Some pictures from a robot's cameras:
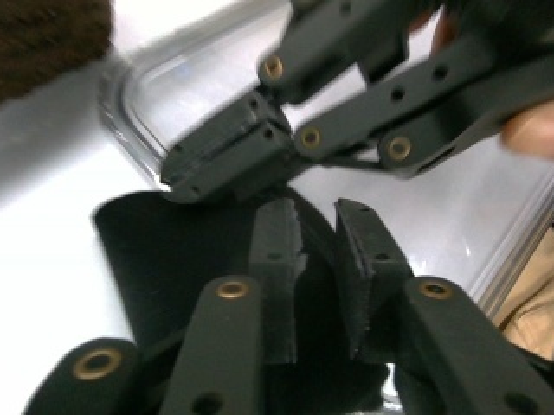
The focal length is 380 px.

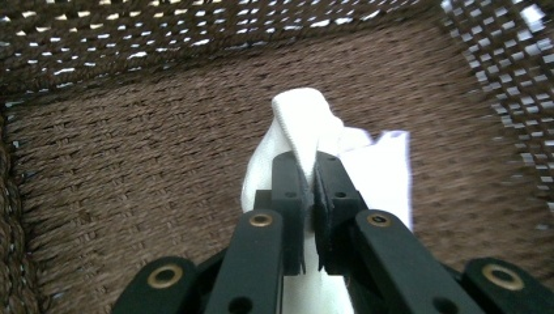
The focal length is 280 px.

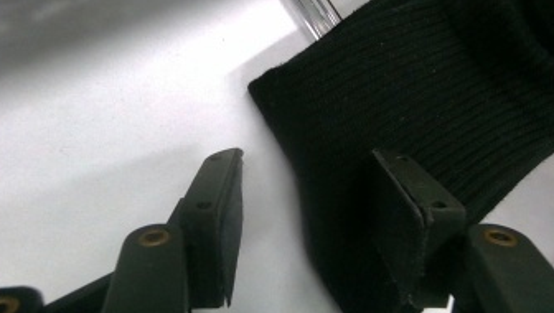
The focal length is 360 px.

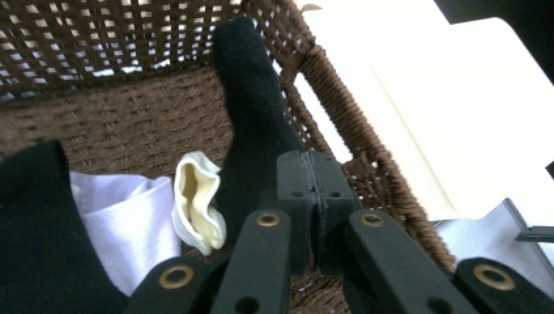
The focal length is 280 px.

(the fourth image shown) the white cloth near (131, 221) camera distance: 0.184 m
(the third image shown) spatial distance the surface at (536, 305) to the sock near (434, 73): 0.084 m
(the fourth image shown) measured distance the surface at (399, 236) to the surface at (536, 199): 0.493 m
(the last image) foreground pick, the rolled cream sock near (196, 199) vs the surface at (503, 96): the rolled cream sock near (196, 199)
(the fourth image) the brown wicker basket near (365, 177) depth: 0.198 m
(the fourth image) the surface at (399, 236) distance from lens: 0.066 m
